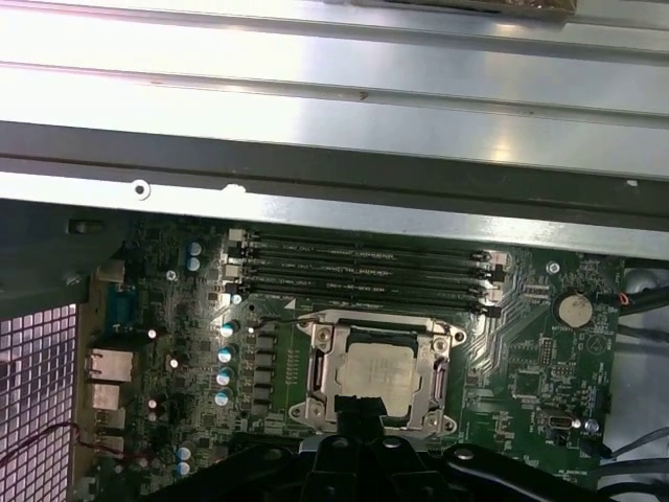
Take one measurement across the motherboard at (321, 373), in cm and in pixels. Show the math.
Actual size ≈ 30.6 cm
Endpoints: (91, 354), (608, 398)
Apparent size = √((608 − 91)² + (398 − 354)²) = 519 px
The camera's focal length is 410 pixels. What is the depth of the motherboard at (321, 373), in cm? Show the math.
Depth = focal length × actual size / apparent size = 410 × 30.6 / 519 = 24.2 cm
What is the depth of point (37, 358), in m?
0.190
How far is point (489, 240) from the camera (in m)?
0.100
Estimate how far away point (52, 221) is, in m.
0.151
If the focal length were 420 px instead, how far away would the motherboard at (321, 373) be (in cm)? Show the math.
Depth = focal length × actual size / apparent size = 420 × 30.6 / 519 = 24.8 cm
